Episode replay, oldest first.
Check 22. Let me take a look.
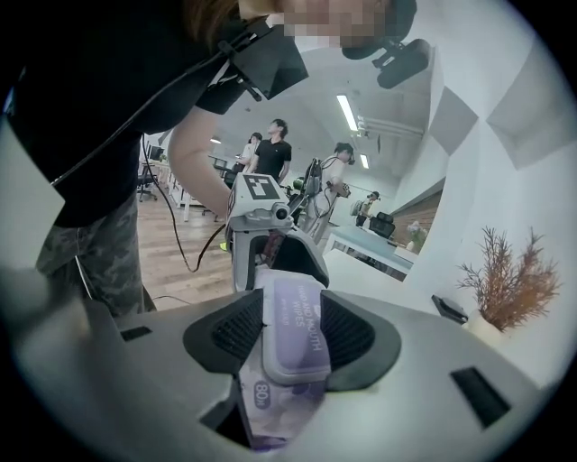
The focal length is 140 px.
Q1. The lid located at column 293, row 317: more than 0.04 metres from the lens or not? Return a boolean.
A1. True

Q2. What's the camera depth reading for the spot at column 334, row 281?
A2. Somewhere near 0.280 metres.

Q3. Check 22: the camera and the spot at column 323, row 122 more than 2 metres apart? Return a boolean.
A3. True

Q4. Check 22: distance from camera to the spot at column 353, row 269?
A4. Around 0.374 metres.

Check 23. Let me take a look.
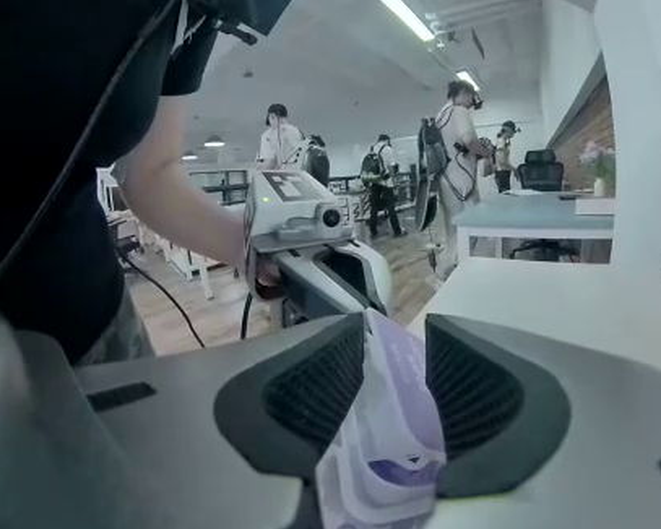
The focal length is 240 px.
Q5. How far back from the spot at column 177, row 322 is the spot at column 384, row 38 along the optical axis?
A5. 0.461 metres more distance.

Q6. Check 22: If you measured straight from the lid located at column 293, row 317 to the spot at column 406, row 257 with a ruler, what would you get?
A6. Roughly 1.057 metres.

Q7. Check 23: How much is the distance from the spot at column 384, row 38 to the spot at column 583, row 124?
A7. ~3.086 metres

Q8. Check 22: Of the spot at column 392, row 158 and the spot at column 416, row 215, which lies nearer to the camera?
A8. The spot at column 416, row 215, by the look of it.

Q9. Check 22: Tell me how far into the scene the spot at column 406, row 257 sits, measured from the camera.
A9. Roughly 0.774 metres from the viewpoint.

